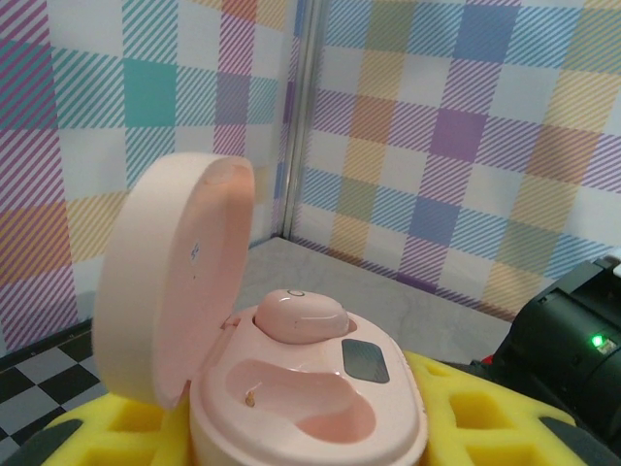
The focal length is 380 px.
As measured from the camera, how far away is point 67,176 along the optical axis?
46.7cm

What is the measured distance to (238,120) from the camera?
28.08 inches

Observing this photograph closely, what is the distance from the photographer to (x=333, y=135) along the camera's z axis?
853 millimetres

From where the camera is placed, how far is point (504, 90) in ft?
2.196

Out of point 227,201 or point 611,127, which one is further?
point 611,127

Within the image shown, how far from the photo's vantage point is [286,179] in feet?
2.973

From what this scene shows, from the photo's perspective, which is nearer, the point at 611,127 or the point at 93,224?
the point at 93,224

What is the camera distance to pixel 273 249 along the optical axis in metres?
0.838

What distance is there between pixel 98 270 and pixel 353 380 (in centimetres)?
56.5

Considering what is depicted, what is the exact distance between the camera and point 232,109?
69.1cm

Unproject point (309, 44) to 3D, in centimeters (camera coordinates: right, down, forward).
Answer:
(0.9, -40.0, 79.7)

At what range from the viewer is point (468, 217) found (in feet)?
2.471

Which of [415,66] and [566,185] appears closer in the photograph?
[566,185]

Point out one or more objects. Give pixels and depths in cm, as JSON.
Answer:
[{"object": "open pink plastic case", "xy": [300, 413], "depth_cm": 6.3}]

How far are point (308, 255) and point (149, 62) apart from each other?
1.555 ft

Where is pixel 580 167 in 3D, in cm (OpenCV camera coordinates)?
(47.0, -11.4, 64.2)

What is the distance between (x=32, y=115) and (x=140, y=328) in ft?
1.582

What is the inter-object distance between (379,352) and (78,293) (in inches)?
21.99
